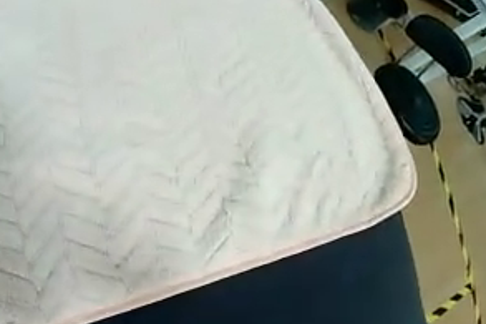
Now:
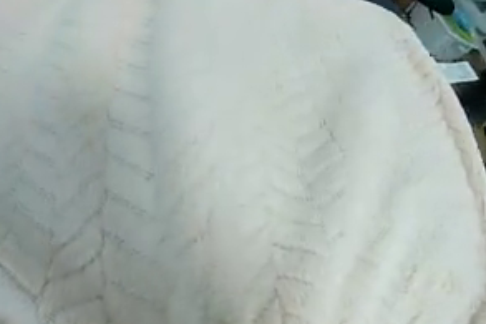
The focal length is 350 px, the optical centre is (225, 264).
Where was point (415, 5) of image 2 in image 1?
out of view
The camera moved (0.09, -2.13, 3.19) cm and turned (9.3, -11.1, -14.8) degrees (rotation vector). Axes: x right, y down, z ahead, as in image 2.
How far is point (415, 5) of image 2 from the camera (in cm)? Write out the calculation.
In image 1: out of view, so can't triangulate
Estimated depth: about 132.7 cm
